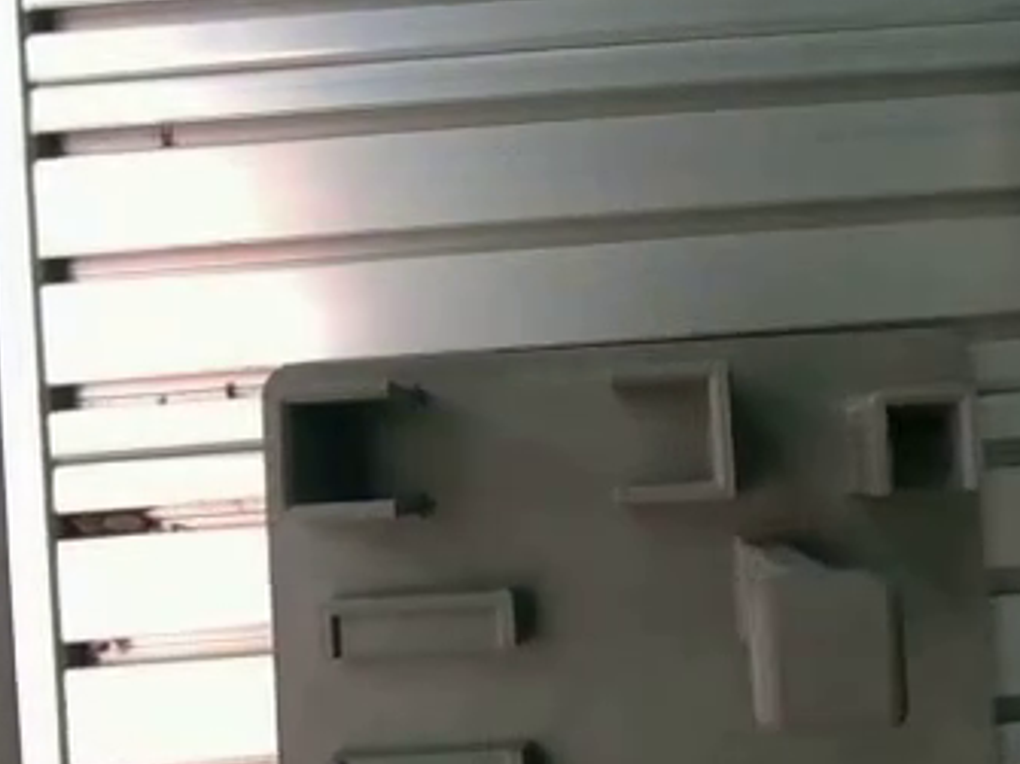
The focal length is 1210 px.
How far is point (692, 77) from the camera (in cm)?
37.9
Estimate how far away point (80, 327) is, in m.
0.373
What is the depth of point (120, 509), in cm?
37.6
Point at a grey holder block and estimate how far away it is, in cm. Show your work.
Location: (817, 625)
Opposite edges: (747, 643), (895, 625)
Apparent span = √((895 - 747)² + (643 - 625)²) = 149 px
Physical span ≈ 2.8 cm
Distance from the camera = focal length × physical span / apparent span = 1210 × 2.8 / 149 = 22.7 cm
